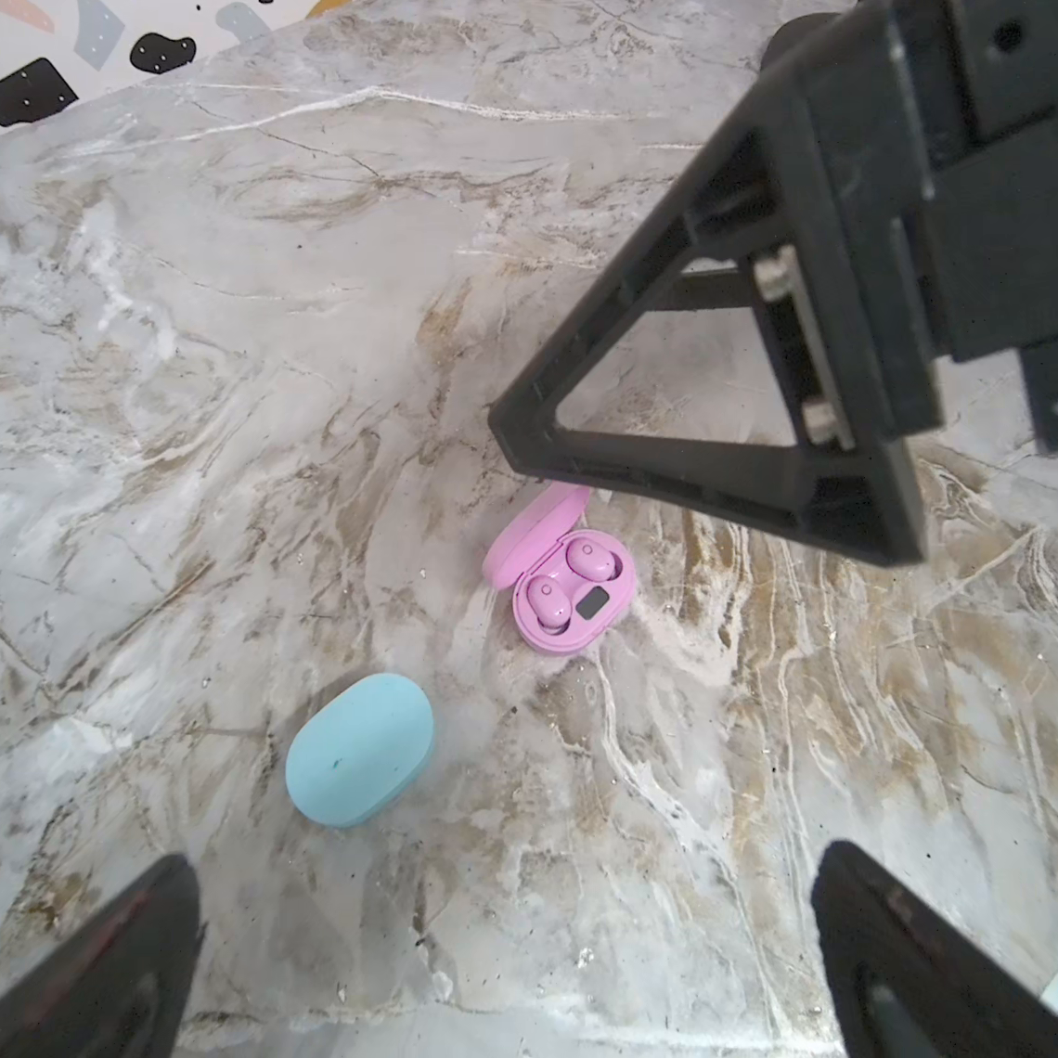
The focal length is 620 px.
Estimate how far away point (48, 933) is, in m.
0.230
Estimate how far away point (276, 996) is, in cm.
22.3
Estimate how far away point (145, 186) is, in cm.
41.1
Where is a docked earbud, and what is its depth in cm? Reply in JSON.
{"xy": [592, 561], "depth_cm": 27.2}
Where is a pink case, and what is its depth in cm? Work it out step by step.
Location: (536, 537)
Opposite edges: (523, 509), (601, 632)
Size in pixels = √((601 - 523)² + (632 - 509)²) = 146 px
True size ≈ 6.0 cm
Distance from the camera = focal length × true size / size in pixels = 620 × 6.0 / 146 = 25.5 cm
